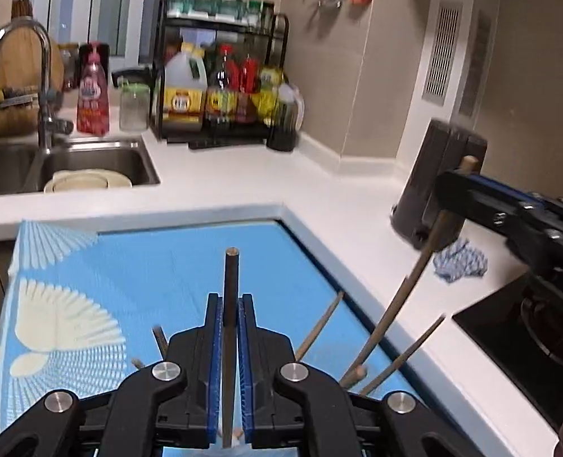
Please tell me the depth of point 21,72 as seen from the camera. In inches, please.
About 27.9 inches.

what's the real distance point 415,206 to point 490,239
In inches, please.
About 12.8 inches.

Could you figure out which of point 337,41 and point 160,220 is farther away?
Point 337,41.

